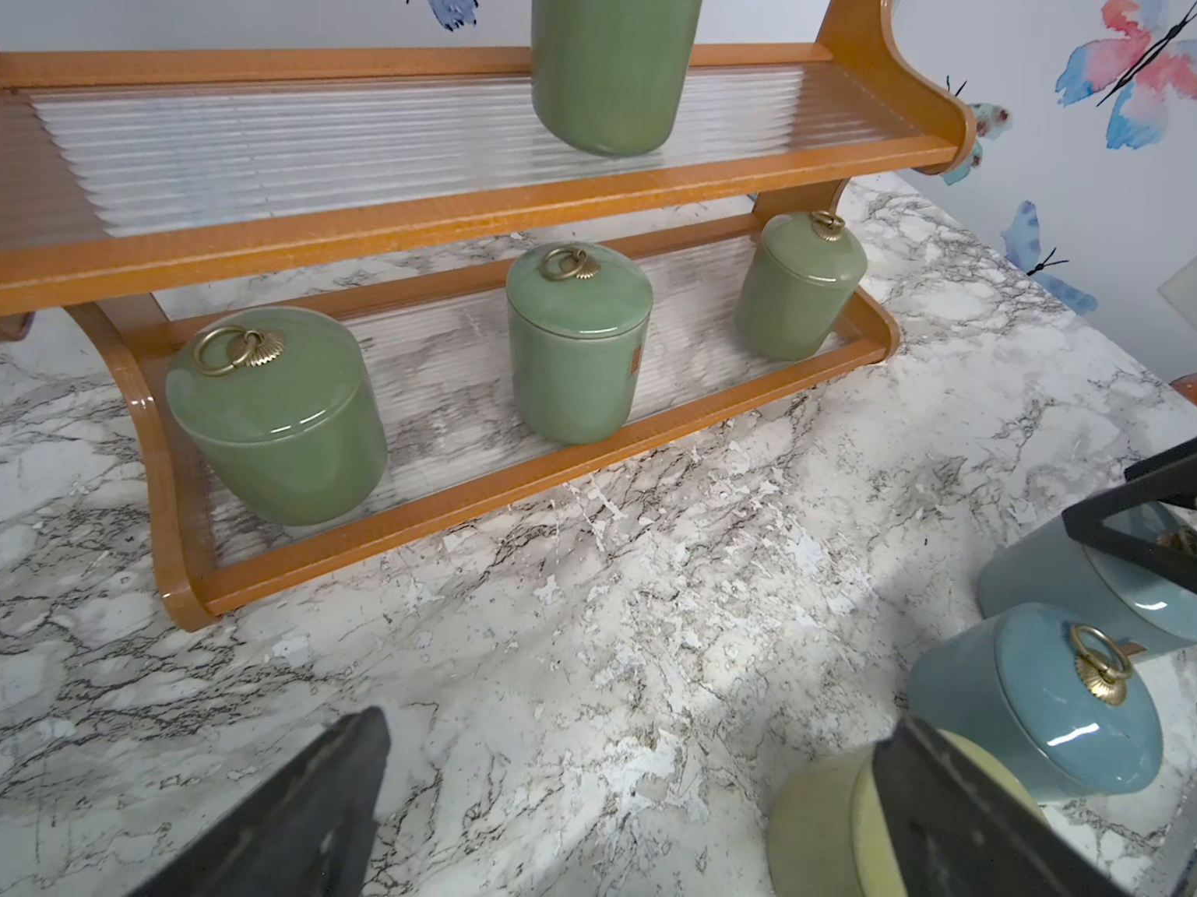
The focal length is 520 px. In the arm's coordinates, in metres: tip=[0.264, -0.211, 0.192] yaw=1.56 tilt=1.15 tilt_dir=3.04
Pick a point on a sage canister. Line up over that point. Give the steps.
Sage canister: at (269, 382)
Going straight down, the gripper lands at: (556, 824)
Gap right in the picture: about -0.138 m
Gap up in the picture: about 0.137 m
Picture right, in the arm's axes = (cos(yaw), sin(yaw)) = (cos(1.56), sin(1.56)) = (0.011, 1.000)
Picture up, in the arm's axes = (-sin(yaw), cos(yaw)) = (-1.000, 0.011)
Move = gap right * picture right + gap up * picture up = -0.138 * (0.011, 1.000) + 0.137 * (-1.000, 0.011) = (-0.139, -0.136) m
Target = tip + move = (0.264, -0.211) + (-0.139, -0.136) = (0.125, -0.347) m
Length of the move = sqrt((-0.139)^2 + (-0.136)^2) = 0.194 m
Lined up to begin with (within 0.02 m)? 0.194 >= 0.02, so no
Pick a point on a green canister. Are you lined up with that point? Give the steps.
Green canister: at (612, 12)
Going straight down, the gripper lands at: (556, 824)
Gap right in the picture: about -0.012 m (as if seen from straight overhead; perspective puts the point's pixel right of the landing spot)
Gap up in the picture: about 0.241 m
Picture right, in the arm's axes = (cos(yaw), sin(yaw)) = (cos(1.56), sin(1.56)) = (0.011, 1.000)
Picture up, in the arm's axes = (-sin(yaw), cos(yaw)) = (-1.000, 0.011)
Move = gap right * picture right + gap up * picture up = -0.012 * (0.011, 1.000) + 0.241 * (-1.000, 0.011) = (-0.241, -0.009) m
Target = tip + move = (0.264, -0.211) + (-0.241, -0.009) = (0.023, -0.220) m
Length of the move = sqrt((-0.241)^2 + (-0.009)^2) = 0.241 m
Lined up (within 0.02 m)? 0.241 >= 0.02, so no
